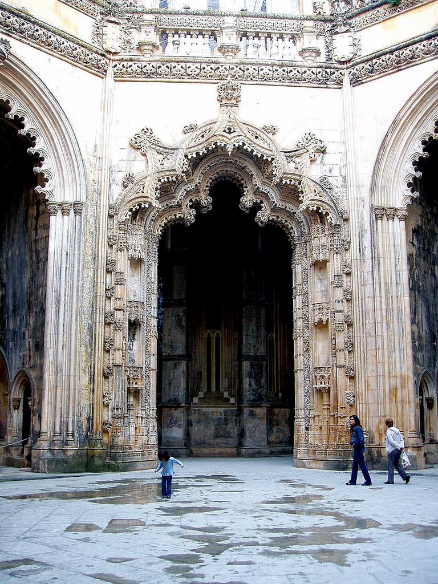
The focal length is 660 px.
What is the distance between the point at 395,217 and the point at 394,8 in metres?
5.88

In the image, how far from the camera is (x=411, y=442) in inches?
651

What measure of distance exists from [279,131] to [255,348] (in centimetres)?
840

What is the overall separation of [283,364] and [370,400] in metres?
8.22

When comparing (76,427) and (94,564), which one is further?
(76,427)

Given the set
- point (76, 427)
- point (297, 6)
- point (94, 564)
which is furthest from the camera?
point (297, 6)

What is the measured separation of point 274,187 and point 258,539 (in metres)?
12.5

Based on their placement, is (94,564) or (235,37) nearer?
(94,564)

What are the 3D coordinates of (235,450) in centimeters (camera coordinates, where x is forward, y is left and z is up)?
(2339, -59, -561)

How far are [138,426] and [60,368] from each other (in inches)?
106

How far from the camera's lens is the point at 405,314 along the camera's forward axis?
56.0ft

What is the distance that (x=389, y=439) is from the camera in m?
14.0

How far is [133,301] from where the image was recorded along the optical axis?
17.8m

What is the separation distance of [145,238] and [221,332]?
7289 millimetres

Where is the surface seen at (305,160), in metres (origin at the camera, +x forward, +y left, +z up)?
(18.34, -2.40, 3.64)

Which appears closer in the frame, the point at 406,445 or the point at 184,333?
the point at 406,445

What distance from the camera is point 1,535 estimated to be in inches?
308

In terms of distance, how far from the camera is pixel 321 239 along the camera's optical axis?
1817 centimetres

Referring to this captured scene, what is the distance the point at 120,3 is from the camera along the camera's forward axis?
1892 cm

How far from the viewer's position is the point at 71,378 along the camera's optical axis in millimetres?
16328

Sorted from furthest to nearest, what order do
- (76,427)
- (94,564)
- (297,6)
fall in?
(297,6)
(76,427)
(94,564)

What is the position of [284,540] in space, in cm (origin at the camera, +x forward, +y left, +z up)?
(745, -74, -280)

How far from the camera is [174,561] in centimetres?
651
